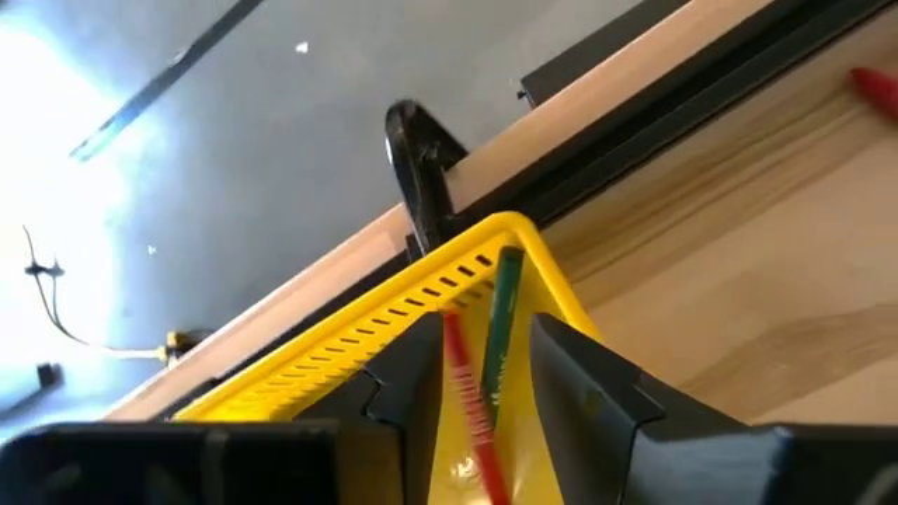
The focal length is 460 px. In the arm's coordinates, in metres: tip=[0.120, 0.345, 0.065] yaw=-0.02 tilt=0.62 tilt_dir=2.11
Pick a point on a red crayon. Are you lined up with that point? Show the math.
Red crayon: pixel (470, 400)
Where the gripper would land if it went straight down: (545, 334)
Gap right in the image ≈ -0.027 m
Gap up in the image ≈ -0.024 m
Image right, in the arm's axes = (cos(yaw), sin(yaw)) = (cos(-0.02), sin(-0.02)) = (1.000, -0.020)
Image up, in the arm's axes = (-sin(yaw), cos(yaw)) = (0.020, 1.000)
Move = gap right × image right + gap up × image up = -0.027 × (1.000, -0.020) + (-0.024) × (0.020, 1.000) = (-0.027, -0.023) m
Target = tip + move = (0.120, 0.345) + (-0.027, -0.023) = (0.093, 0.322) m
Distance to move = √((-0.027)² + (-0.023)²) = 0.035 m
Lined up (within 0.02 m)? 0.035 ≥ 0.02, so no
